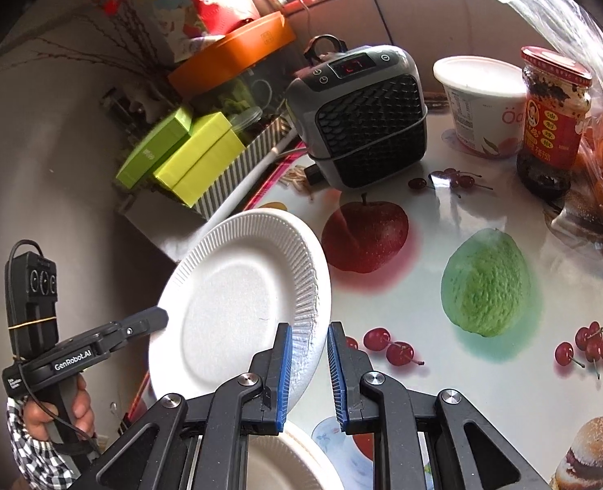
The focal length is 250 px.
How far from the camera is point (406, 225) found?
0.209m

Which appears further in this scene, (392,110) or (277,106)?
(277,106)

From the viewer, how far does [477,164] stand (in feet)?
0.680

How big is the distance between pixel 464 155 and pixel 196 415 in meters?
0.305

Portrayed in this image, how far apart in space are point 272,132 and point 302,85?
254 mm

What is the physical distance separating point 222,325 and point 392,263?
14.0 cm

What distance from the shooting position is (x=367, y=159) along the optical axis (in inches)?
8.32

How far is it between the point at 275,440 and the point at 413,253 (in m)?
0.173

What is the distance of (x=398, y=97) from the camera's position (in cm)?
16.7

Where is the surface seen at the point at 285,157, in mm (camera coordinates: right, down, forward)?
(-24, -133, 366)

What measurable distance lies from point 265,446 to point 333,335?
0.355ft

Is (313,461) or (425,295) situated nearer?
(313,461)

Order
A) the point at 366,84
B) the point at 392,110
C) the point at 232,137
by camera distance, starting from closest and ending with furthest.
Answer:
the point at 366,84, the point at 392,110, the point at 232,137

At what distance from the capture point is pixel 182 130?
33.8 centimetres

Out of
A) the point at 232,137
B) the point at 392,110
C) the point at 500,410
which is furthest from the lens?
the point at 232,137

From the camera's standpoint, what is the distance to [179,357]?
0.565 ft

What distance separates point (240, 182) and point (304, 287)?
307mm

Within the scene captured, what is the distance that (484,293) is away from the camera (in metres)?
0.146

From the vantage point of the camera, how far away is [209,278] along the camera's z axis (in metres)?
0.200

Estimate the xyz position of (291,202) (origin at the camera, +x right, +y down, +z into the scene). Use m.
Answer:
(-0.012, -0.050, 0.295)

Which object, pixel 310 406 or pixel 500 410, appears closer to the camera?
pixel 500 410

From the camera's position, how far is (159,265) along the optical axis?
97.8 cm

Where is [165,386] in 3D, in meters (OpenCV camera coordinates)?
(-0.107, 0.107, 0.152)
